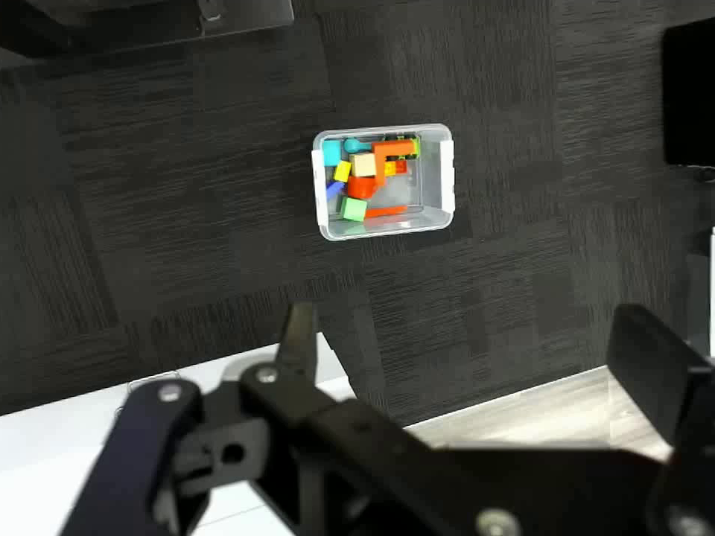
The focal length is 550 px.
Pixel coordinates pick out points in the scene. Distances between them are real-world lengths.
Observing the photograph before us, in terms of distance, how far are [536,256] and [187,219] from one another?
0.987 meters

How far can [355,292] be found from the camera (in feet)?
4.898

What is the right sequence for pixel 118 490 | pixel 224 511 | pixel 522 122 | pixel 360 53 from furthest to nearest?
pixel 522 122, pixel 360 53, pixel 224 511, pixel 118 490

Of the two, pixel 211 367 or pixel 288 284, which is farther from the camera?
pixel 288 284

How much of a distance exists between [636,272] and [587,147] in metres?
0.444

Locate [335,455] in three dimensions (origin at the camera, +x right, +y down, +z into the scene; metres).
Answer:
(-0.004, 0.030, 0.087)

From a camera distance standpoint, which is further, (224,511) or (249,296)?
(249,296)

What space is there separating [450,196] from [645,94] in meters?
0.716

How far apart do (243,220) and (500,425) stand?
3.340ft

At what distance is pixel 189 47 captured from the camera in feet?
4.067

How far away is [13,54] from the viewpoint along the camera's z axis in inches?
44.91

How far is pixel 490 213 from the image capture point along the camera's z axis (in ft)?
5.060

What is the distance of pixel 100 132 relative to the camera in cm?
123.9

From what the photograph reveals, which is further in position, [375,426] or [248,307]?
[248,307]

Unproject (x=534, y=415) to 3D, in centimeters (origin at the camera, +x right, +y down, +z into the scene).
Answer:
(56.4, 47.0, 173.7)

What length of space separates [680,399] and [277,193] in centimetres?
129.8

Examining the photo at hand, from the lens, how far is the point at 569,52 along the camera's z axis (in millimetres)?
1480

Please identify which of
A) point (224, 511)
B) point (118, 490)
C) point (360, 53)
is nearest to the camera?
point (118, 490)

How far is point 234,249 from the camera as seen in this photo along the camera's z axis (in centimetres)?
138.1

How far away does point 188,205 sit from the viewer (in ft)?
4.354

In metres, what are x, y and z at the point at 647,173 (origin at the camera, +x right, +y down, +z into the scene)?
(0.873, -0.286, 1.639)

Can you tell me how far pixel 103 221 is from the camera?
128.6 cm
